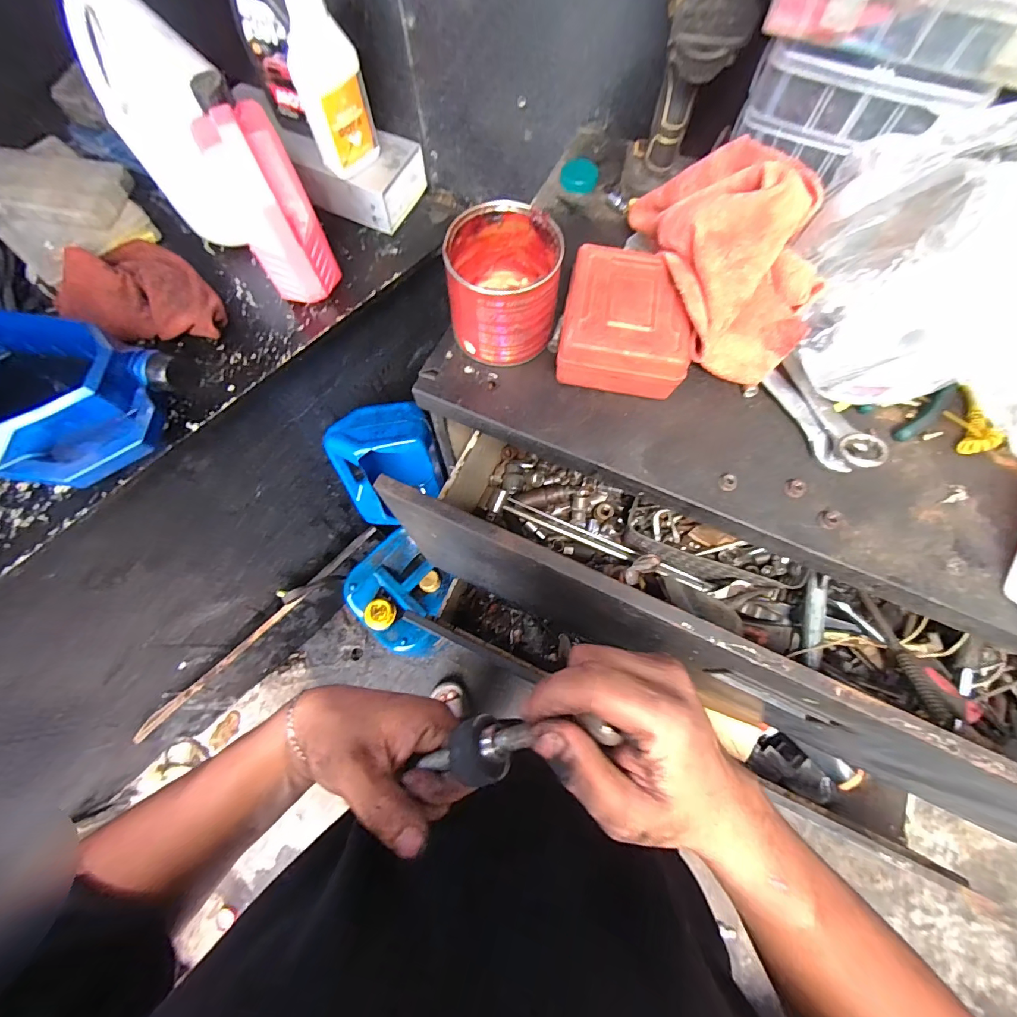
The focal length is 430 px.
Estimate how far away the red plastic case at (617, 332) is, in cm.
40.7
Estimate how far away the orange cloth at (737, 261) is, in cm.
39.1
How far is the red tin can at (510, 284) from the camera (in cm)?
40.0
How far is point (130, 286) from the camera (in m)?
0.622
